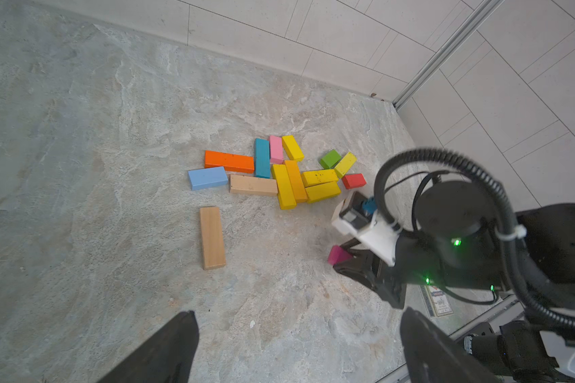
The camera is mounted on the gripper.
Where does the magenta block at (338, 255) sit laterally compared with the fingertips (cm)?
Around 6.4cm right.
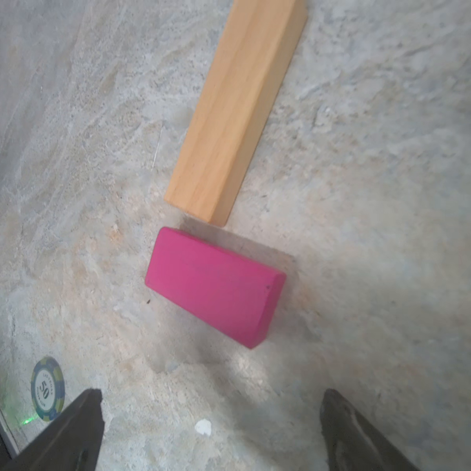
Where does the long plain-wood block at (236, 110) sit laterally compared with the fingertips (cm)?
Around 1.1cm right.
